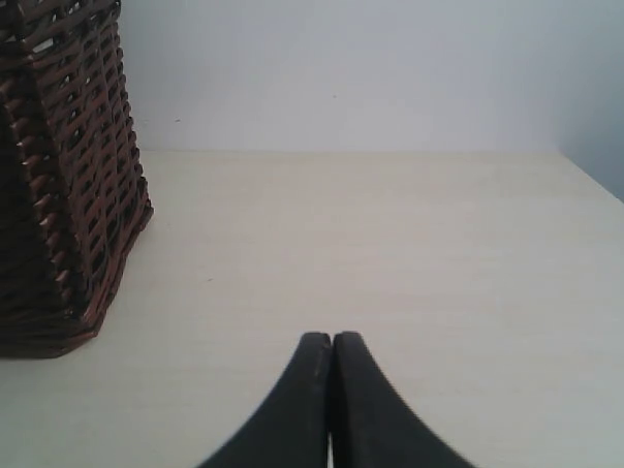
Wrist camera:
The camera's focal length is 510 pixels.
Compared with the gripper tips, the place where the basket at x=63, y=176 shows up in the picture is higher.
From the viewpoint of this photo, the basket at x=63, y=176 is 325 mm away.
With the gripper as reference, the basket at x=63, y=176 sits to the left.
